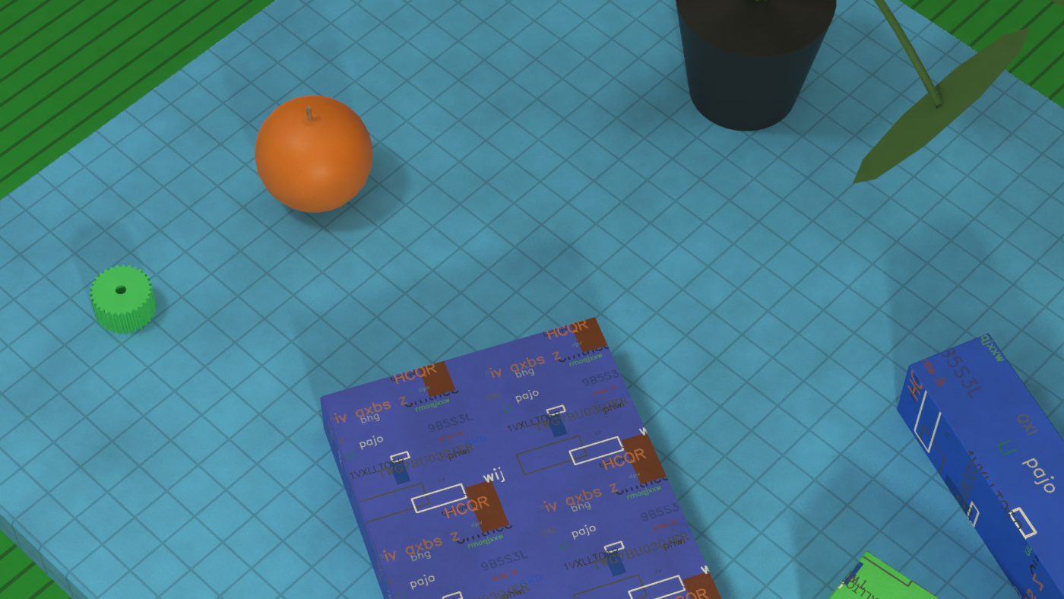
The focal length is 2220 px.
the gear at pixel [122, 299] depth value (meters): 1.2
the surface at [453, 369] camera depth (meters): 1.2
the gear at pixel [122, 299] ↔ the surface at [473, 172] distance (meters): 0.2
